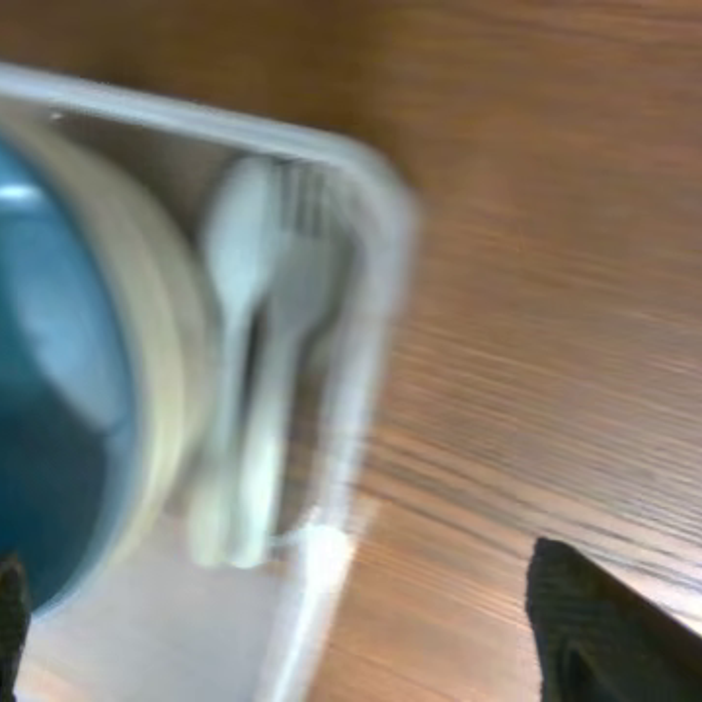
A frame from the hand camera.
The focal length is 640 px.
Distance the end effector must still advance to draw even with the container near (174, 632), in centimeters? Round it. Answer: Counting only the direction the gripper points, the container near (174, 632) is ahead of the jaw tips by 14cm.
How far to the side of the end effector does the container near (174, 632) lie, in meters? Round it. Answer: The left-right offset of the container near (174, 632) with respect to the end effector is 0.04m left.
